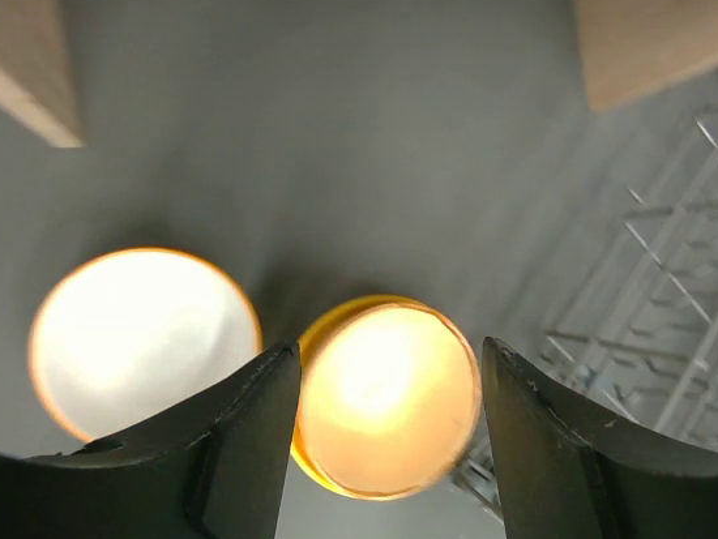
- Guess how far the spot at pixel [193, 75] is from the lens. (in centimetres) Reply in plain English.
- The photo places the spot at pixel [193, 75] at a depth of 33.1 cm.
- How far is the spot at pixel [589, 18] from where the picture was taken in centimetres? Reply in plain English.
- The photo places the spot at pixel [589, 18] at a depth of 39.5 cm.
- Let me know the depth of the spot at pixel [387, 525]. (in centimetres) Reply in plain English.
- The spot at pixel [387, 525] is at a depth of 36.6 cm.
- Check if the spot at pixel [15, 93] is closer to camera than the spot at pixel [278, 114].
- yes
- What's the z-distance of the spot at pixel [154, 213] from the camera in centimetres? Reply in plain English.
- The spot at pixel [154, 213] is at a depth of 32.5 cm.
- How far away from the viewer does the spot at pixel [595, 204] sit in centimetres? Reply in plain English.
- The distance between the lens and the spot at pixel [595, 204] is 41.5 cm.
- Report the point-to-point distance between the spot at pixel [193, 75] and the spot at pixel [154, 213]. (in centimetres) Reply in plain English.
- As the crow flies, the spot at pixel [193, 75] to the spot at pixel [154, 213] is 9.2 cm.
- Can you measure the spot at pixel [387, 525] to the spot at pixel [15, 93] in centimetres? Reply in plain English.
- Between the spot at pixel [387, 525] and the spot at pixel [15, 93], the distance is 34.1 cm.
